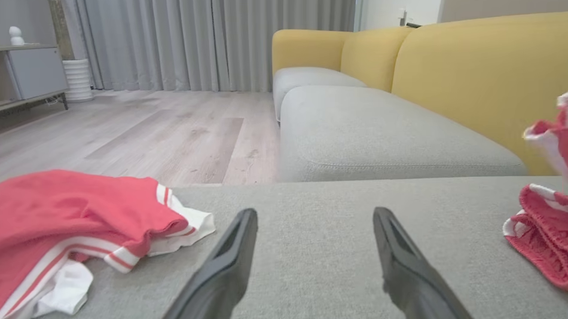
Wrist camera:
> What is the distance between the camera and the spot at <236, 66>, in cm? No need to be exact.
It's about 363 centimeters away.
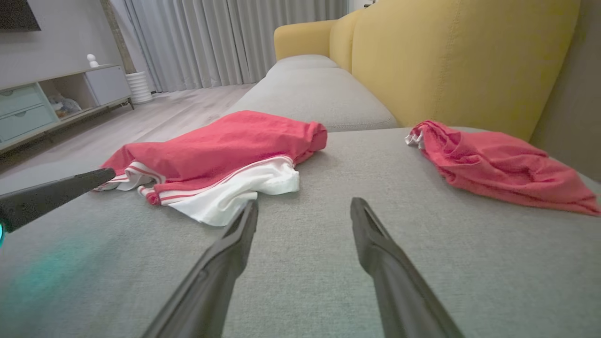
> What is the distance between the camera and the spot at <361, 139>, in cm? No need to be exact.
It's about 40 centimeters away.
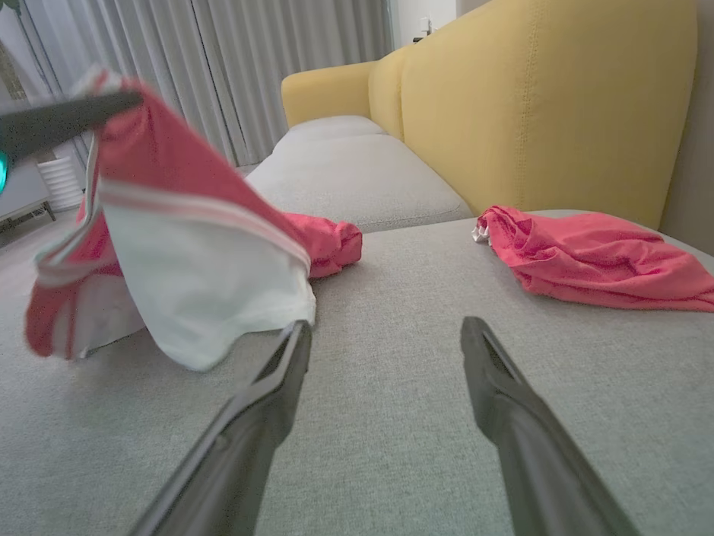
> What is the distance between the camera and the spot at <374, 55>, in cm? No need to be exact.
It's about 347 centimeters away.
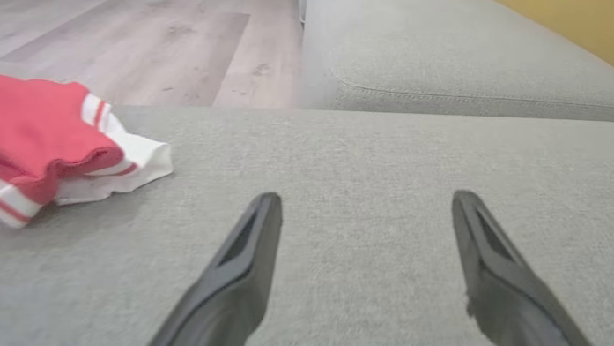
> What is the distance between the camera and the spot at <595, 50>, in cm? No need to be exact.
It's about 84 centimeters away.
